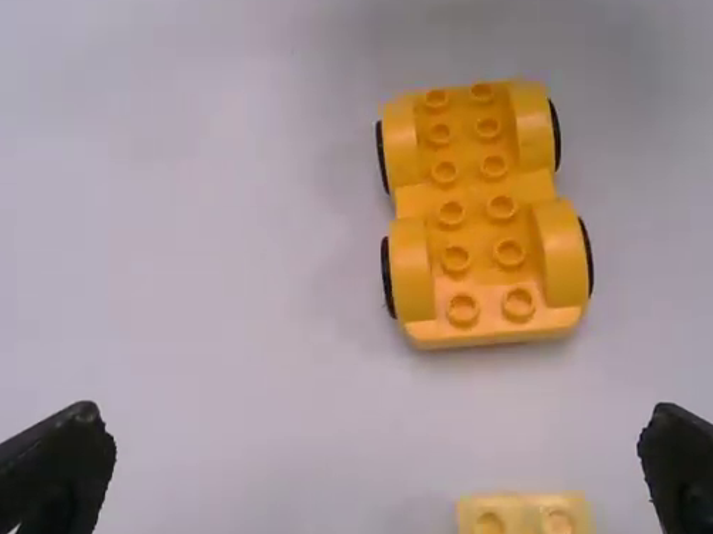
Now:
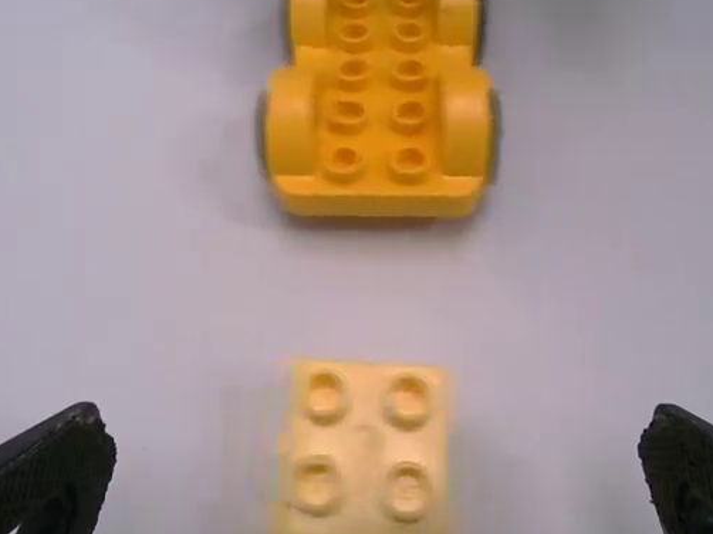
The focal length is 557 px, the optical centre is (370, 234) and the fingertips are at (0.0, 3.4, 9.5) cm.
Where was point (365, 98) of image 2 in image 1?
[467, 238]
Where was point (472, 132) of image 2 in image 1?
[571, 270]
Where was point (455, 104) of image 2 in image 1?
[551, 244]
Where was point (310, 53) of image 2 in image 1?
[410, 193]
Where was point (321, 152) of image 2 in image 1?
[440, 297]
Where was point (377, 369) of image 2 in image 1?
[527, 504]
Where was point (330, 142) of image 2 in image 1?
[446, 287]
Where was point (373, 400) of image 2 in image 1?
[529, 531]
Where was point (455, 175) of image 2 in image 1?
[558, 307]
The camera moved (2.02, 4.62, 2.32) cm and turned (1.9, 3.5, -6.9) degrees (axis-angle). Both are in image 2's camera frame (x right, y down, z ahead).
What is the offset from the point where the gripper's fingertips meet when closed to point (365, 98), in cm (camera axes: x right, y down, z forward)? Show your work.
Same point in image 1: (467, 238)
Lens distortion: small
Without the rotation = (467, 238) rotated by (-1.9, -3.5, 6.9) degrees = (430, 266)
Disparity in y = 266 - 98 = 168 px
Pixels from centre = 266 - 234 = 32 px
Depth = (focal length · move down - pixels from centre · move ahead) / disparity = (557 · 4.62 - 32 · 2.32) / 168 = (2573.34 - 74.24) / 168 = 2499.1 / 168 = 14.9 cm
Right of the camera = (x - centre x) · depth / focal length = (365 - 370) · 14.9 / 557 = -0.1 cm
Down from the camera = (y - centre y) · depth / focal length = (98 - 234) · 14.9 / 557 = -3.6 cm
Offset = (right, down, depth) - fingertips = (-0.1, -3.6, 14.9) - (0.0, 3.4, 9.5) = (-0.1, -7.0, 5.4) cm
Between the fingers? no
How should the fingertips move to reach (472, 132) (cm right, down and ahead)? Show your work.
Same point in image 1: (571, 270)
Lens distortion: small
Without the rotation = (571, 270) rotated by (-1.9, -3.5, 6.9) degrees = (527, 309)
Disparity in y = 309 - 132 = 177 px
Pixels from centre = 309 - 234 = 75 px
Depth = (focal length · move down - pixels from centre · move ahead) / disparity = (557 · 4.62 - 75 · 2.32) / 177 = (2573.34 - 174) / 177 = 2399.34 / 177 = 13.6 cm
Right of the camera = (x - centre x) · depth / focal length = (472 - 370) · 13.6 / 557 = 2.5 cm
Down from the camera = (y - centre y) · depth / focal length = (132 - 234) · 13.6 / 557 = -2.5 cm
Offset = (right, down, depth) - fingertips = (2.5, -2.5, 13.6) - (0.0, 3.4, 9.5) = (2.5, -5.9, 4.1) cm
Between the fingers? no
